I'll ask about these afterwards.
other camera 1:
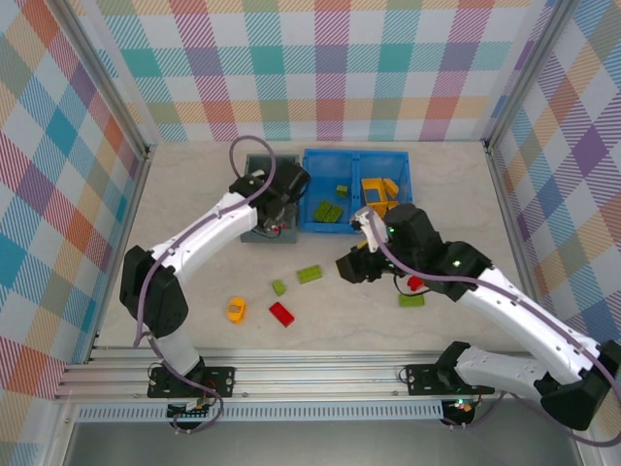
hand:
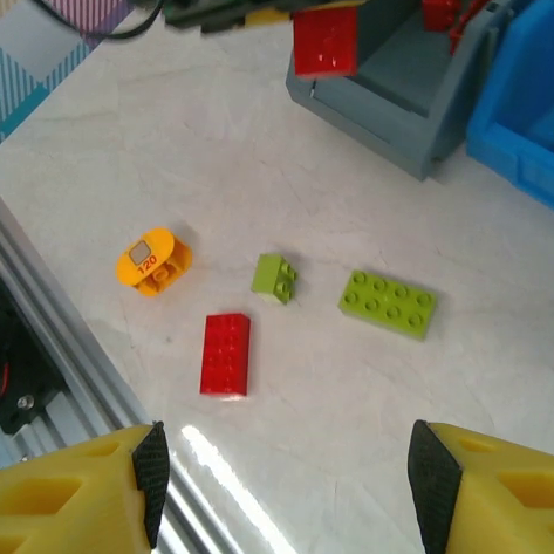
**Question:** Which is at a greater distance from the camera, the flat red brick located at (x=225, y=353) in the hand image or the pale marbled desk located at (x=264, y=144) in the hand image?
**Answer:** The pale marbled desk.

